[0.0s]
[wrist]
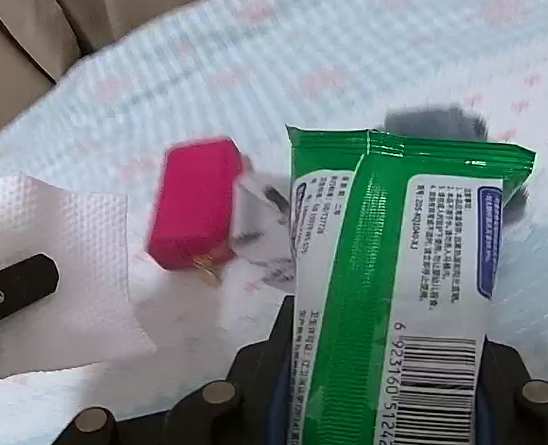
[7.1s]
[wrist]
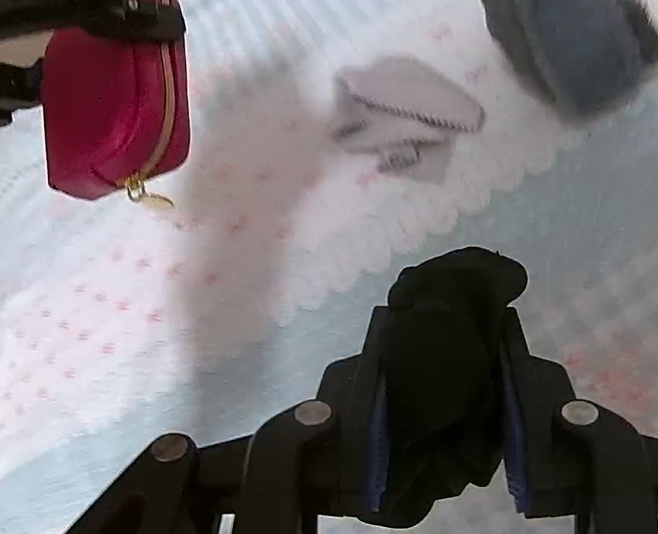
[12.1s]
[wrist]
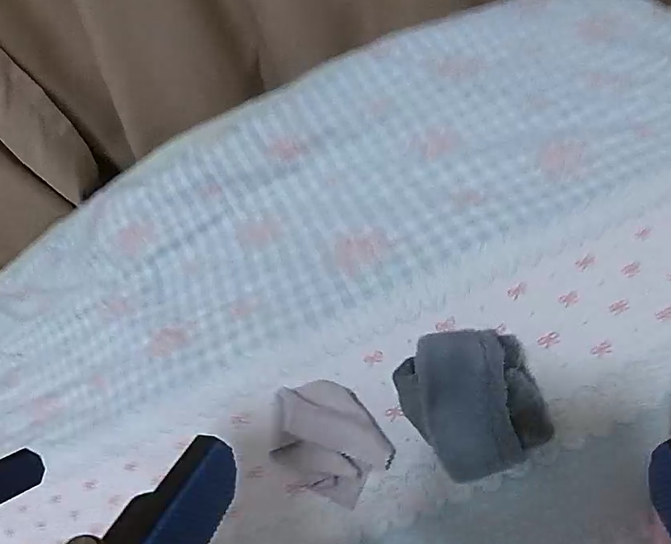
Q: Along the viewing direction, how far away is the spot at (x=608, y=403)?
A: 0.276 m
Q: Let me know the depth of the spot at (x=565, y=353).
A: 0.308 m
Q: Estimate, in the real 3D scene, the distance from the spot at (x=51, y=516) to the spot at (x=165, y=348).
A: 0.208 m
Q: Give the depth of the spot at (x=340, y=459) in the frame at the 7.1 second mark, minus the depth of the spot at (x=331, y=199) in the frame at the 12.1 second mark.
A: -0.381 m
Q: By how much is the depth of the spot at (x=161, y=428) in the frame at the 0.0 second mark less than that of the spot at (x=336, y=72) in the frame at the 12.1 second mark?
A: 0.437 m
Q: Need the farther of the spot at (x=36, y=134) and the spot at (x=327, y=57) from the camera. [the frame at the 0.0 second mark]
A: The spot at (x=36, y=134)
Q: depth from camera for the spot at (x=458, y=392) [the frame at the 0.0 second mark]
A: 0.079 m
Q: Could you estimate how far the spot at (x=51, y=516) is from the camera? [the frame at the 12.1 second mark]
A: 0.376 m
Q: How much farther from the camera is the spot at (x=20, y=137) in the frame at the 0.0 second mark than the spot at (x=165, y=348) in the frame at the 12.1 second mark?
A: 0.076 m
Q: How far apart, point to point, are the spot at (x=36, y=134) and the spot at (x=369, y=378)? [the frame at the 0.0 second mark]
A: 0.526 m
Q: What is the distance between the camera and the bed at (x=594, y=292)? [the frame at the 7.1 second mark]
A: 0.182 m
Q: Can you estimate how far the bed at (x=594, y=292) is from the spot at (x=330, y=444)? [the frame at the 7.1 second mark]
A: 0.154 m
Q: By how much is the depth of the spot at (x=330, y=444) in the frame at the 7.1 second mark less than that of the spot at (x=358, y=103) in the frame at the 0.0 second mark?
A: 0.236 m
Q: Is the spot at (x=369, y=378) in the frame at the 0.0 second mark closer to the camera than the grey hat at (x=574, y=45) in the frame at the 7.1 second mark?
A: Yes
